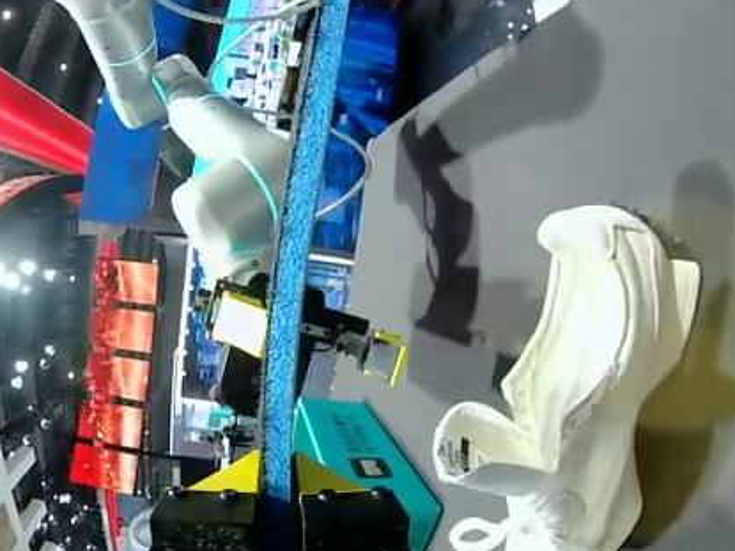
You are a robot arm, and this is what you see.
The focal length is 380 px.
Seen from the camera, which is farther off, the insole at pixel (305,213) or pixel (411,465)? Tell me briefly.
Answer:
Pixel (411,465).
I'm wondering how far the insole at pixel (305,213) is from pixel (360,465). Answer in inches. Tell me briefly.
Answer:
I'd say 19.6 inches.
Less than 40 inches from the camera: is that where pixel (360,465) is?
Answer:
Yes
